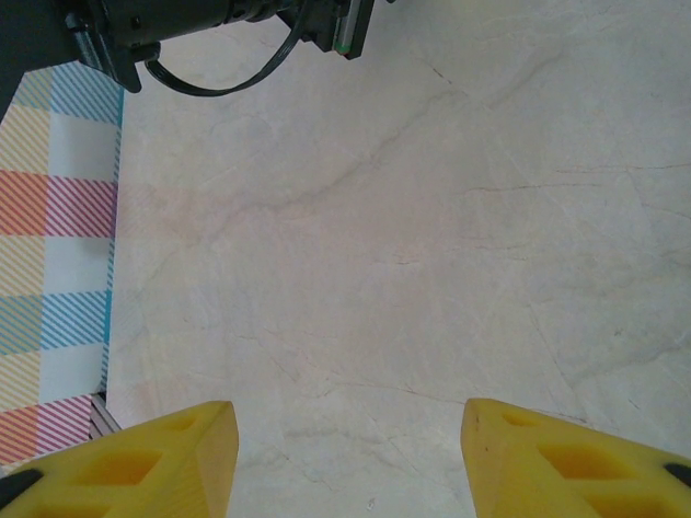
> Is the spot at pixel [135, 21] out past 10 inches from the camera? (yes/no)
No.
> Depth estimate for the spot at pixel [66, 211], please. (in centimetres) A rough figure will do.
62 centimetres.
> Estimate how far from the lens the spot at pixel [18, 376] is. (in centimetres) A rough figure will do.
62 centimetres.
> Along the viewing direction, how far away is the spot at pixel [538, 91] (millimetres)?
214 millimetres.
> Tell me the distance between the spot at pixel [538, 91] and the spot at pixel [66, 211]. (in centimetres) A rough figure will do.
65 centimetres.
